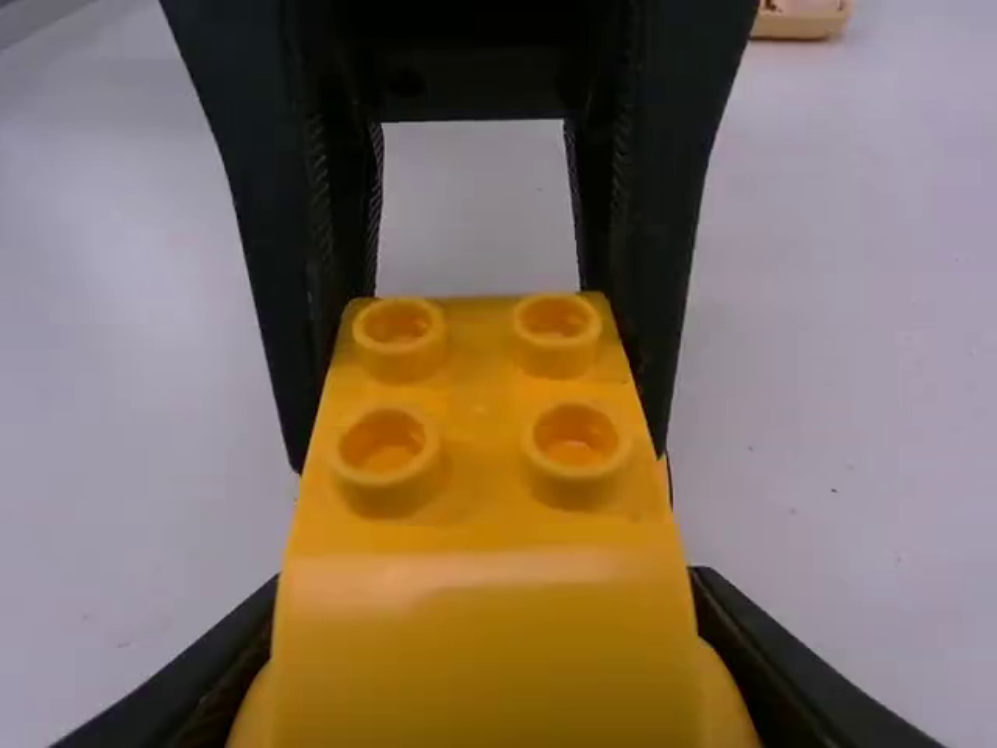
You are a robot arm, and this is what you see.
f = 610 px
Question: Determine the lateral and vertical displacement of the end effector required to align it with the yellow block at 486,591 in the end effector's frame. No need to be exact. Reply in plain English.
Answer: For the TCP to aim directly at the yellow block at 486,591, the required in-plane correction is 0 centimeters to the left and 4 centimeters up.

